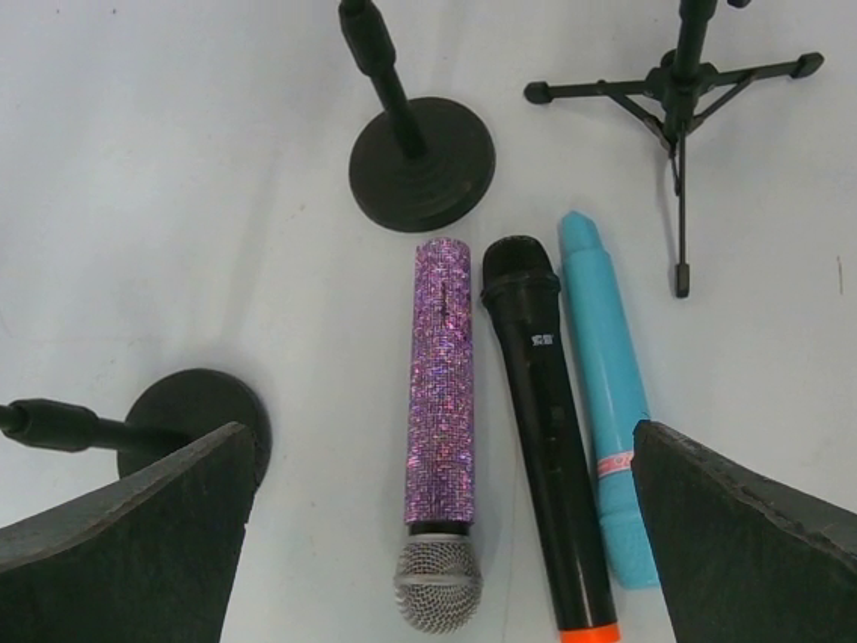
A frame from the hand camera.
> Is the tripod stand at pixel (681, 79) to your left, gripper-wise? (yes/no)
No.
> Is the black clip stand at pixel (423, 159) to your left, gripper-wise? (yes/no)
Yes.
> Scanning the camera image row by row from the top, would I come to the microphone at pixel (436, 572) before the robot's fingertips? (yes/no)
No.
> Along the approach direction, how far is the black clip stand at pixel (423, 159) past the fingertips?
Approximately 33.0 cm.
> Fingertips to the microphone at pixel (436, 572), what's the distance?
Approximately 21.9 cm.
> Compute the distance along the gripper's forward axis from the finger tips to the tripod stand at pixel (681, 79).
Approximately 29.0 cm.
